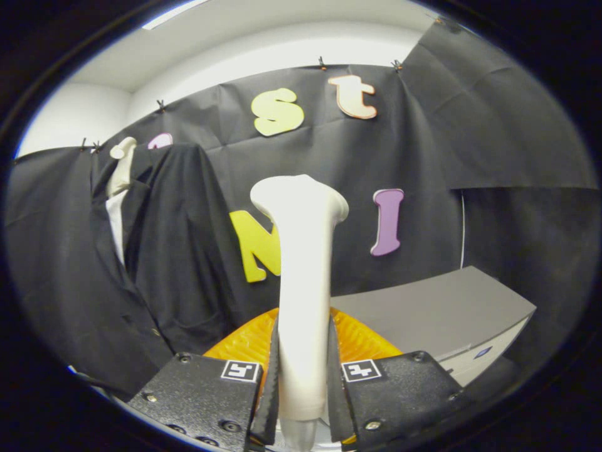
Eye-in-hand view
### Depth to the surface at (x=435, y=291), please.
It's 382 mm away.

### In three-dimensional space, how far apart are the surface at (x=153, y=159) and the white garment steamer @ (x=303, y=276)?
The distance is about 393 mm.

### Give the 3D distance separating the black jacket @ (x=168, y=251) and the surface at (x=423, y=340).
The distance is about 465 mm.

